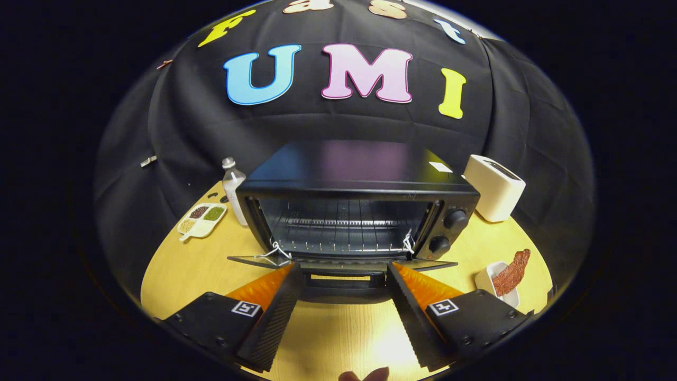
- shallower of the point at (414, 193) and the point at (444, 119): point at (414, 193)
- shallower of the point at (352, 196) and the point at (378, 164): point at (352, 196)
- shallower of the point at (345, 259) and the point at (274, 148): point at (345, 259)
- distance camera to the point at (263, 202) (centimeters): 22.6
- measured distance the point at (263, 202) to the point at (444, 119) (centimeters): 78.0
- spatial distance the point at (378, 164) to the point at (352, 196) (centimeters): 9.0
